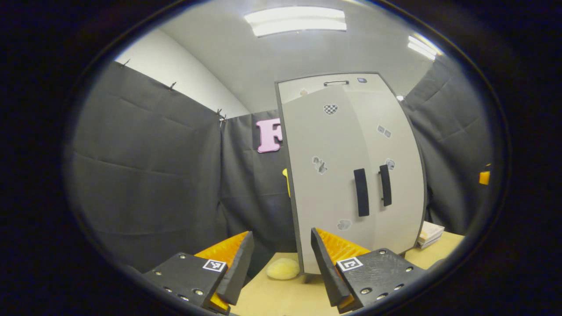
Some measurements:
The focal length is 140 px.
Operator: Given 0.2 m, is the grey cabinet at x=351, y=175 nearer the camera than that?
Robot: nope
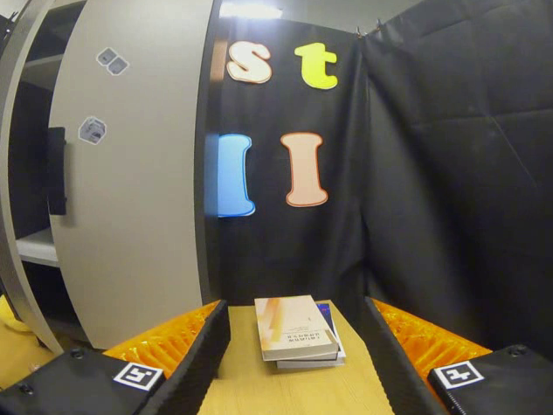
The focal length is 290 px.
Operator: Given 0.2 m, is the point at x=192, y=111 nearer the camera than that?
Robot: nope
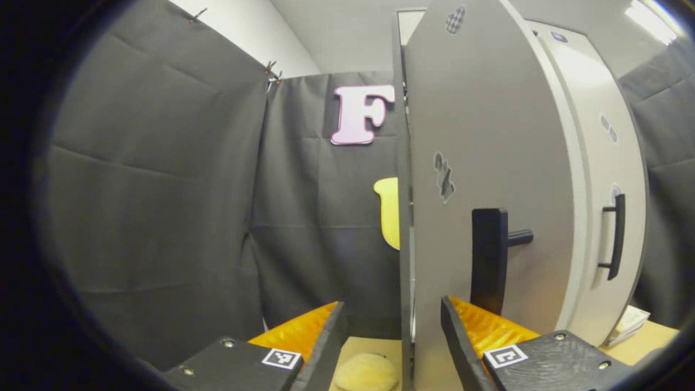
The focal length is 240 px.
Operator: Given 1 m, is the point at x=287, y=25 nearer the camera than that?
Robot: nope
